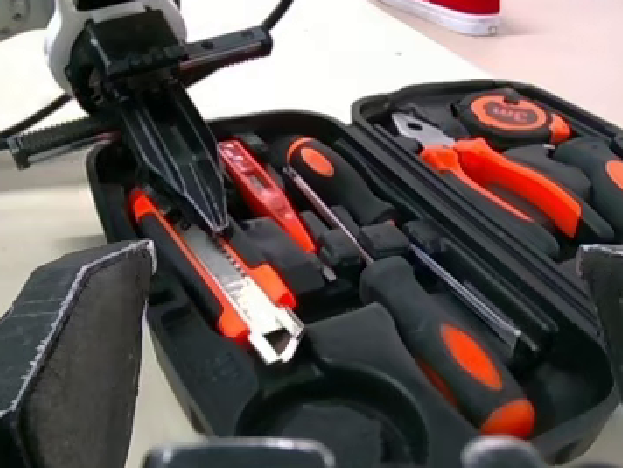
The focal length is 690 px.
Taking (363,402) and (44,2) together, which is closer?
(363,402)

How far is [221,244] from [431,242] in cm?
9.0

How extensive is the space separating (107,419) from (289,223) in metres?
0.230

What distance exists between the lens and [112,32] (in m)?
0.293

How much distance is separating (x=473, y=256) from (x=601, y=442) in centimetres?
8.8

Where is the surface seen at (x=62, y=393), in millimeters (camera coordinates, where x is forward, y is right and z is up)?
(66, -24, -15)

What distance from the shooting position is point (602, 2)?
2.703ft

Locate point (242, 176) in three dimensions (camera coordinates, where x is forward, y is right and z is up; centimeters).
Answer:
(32.9, -3.2, 2.8)

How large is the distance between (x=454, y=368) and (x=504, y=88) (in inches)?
9.98

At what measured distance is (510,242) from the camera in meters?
0.290

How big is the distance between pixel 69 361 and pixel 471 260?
0.240 meters

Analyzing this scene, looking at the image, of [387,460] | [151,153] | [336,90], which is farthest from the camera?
[336,90]

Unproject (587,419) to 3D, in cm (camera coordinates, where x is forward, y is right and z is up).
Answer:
(22.0, 8.9, -6.0)

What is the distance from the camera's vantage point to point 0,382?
61mm

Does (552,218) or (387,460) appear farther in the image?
(552,218)

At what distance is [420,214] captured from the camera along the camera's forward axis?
318 mm

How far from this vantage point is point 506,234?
29.5 centimetres

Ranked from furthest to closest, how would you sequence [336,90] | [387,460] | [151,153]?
[336,90] > [151,153] > [387,460]

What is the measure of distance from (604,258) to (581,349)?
0.166 meters

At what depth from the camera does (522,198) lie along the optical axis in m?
0.339

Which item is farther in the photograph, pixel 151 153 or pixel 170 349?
pixel 151 153

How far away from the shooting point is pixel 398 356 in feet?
0.787

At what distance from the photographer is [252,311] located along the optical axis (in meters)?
0.257
